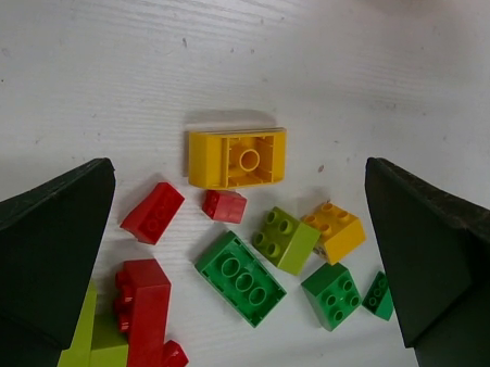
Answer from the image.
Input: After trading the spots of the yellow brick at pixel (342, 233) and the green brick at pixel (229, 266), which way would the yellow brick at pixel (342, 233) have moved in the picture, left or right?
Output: left
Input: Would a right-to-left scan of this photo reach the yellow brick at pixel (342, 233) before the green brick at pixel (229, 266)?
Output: yes
